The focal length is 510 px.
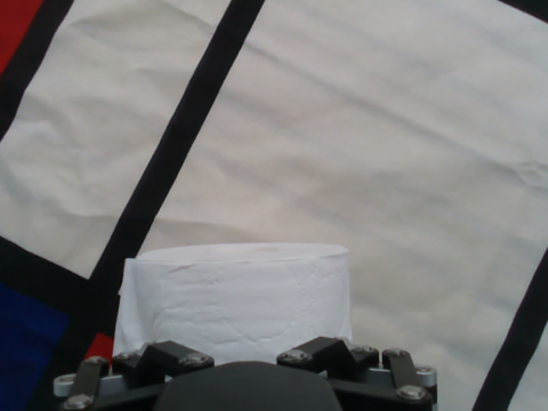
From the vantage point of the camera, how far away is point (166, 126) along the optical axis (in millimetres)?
349

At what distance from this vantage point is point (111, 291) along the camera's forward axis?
0.342 metres

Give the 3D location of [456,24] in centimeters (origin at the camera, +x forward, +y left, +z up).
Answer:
(35.8, -12.4, 12.4)

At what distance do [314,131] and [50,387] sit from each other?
0.244m

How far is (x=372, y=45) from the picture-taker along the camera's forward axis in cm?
35.6

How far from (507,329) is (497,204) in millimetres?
83

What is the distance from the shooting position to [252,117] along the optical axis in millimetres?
351

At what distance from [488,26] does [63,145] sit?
0.985ft

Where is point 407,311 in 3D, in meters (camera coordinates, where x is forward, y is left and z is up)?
(0.348, -0.088, -0.070)

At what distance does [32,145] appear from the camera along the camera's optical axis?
34.5 cm

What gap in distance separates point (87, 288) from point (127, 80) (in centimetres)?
14.3

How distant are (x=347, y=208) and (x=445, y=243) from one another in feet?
0.228

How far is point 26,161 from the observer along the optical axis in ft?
1.129

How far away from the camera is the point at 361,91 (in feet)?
1.161

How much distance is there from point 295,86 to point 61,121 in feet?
0.529

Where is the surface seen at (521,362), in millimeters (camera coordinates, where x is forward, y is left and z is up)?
(349, -163, -103)

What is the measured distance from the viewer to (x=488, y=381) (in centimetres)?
34.8

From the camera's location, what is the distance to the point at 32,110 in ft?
1.135
